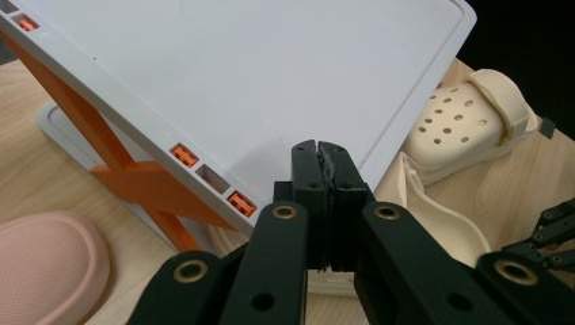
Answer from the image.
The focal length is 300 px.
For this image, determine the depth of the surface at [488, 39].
56 cm
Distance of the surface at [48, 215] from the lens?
21 cm
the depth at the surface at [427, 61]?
17 cm
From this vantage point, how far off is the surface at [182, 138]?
11 cm
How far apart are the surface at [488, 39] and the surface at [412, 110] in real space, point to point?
57 cm
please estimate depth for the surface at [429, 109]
32 cm
